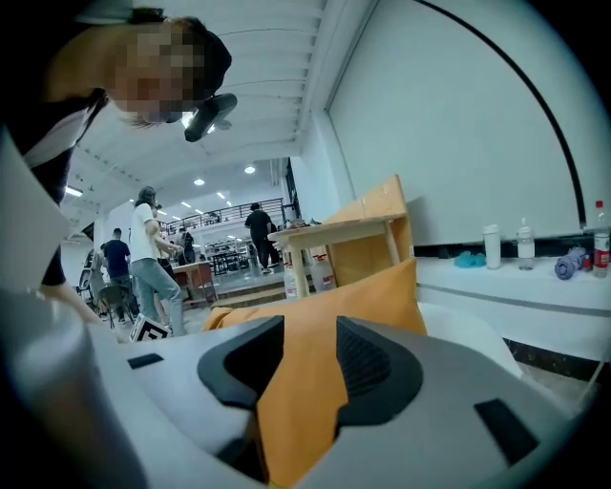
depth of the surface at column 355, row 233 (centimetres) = 77.7
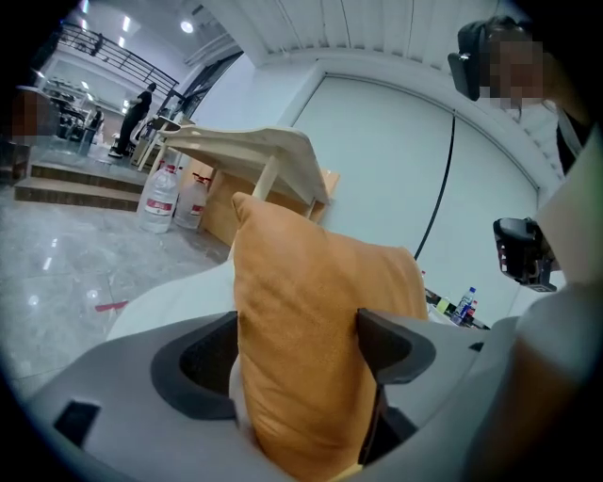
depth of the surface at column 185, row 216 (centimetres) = 114.3
